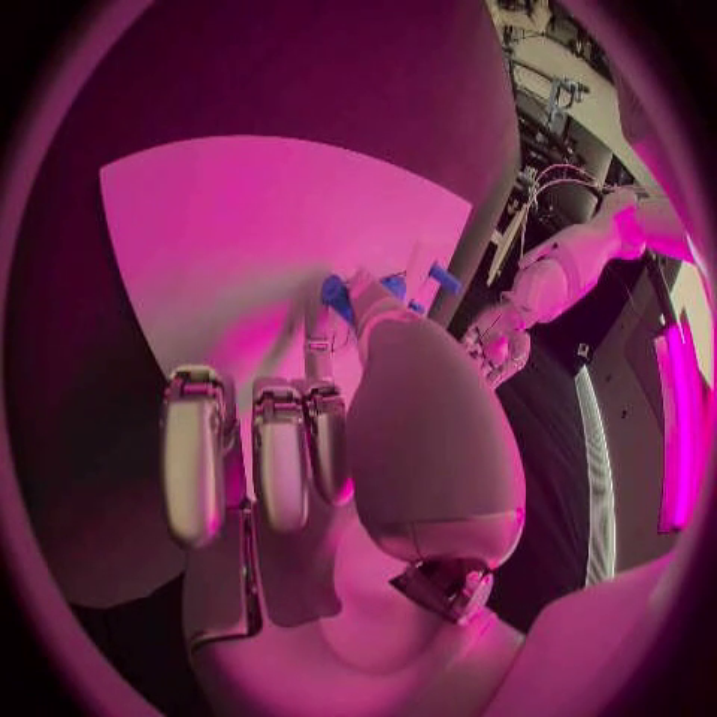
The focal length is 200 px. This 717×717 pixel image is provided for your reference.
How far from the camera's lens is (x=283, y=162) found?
0.239 feet

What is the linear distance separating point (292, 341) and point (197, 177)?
10.6 cm

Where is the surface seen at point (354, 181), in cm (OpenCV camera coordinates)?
(0.0, -8.7, 10.7)

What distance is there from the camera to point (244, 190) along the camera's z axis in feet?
0.224

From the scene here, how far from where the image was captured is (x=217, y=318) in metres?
0.091

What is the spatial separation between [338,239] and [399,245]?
0.271 feet

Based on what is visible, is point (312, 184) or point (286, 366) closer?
point (312, 184)

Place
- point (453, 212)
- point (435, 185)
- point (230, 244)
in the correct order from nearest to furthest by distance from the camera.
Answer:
point (230, 244) < point (435, 185) < point (453, 212)

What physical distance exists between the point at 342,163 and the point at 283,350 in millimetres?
107

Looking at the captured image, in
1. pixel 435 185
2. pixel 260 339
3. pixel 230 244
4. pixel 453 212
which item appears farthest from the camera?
pixel 453 212

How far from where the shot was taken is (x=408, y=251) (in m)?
0.203

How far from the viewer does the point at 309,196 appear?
93mm

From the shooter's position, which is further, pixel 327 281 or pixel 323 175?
pixel 327 281

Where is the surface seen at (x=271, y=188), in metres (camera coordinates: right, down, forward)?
(-0.038, -0.062, 0.077)

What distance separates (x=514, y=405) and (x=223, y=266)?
1606 millimetres

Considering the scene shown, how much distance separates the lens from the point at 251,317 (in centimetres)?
10.8

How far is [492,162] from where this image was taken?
24.9 cm

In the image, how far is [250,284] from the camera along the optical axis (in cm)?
9.7

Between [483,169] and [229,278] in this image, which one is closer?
[229,278]

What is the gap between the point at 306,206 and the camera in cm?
9.6

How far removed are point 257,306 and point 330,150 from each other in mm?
81

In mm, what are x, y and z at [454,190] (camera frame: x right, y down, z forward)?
(129, -171, 207)
